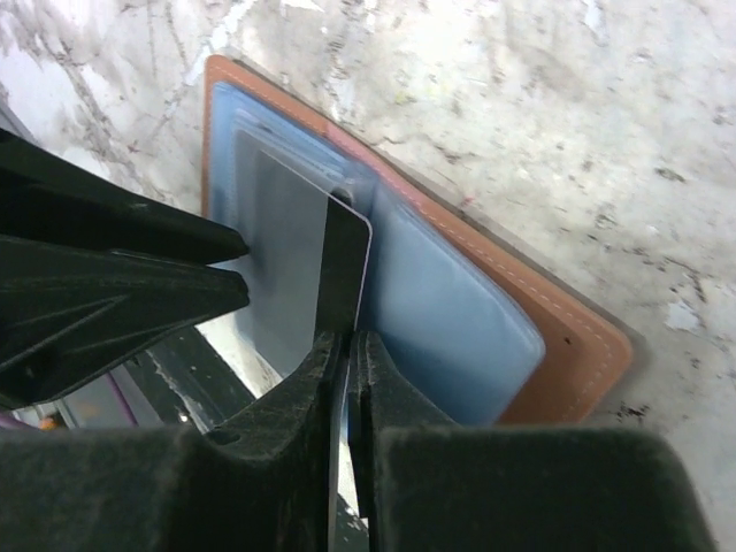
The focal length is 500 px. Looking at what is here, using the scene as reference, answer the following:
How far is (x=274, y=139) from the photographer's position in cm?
16.2

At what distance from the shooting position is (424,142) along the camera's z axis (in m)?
0.125

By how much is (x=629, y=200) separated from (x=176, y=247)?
0.140m

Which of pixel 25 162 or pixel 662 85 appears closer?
pixel 662 85

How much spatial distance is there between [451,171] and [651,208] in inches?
1.82

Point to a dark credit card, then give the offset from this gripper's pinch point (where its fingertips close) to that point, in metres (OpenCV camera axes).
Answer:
(345, 265), offset (-0.001, -0.023, 0.000)

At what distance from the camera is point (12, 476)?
0.104 feet

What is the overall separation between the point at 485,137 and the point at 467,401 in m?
0.067

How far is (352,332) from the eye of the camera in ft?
0.505

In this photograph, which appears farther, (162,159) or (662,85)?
(162,159)

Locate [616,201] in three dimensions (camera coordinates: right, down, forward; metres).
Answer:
(0.049, -0.014, 0.097)

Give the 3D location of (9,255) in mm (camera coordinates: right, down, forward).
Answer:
(-92, -5, 127)

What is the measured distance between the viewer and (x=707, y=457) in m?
0.098

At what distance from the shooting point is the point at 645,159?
0.091m

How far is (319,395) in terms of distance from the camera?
94 mm

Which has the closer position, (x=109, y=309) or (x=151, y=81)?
(x=109, y=309)

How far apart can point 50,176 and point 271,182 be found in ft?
0.214

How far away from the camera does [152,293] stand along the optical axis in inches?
5.95
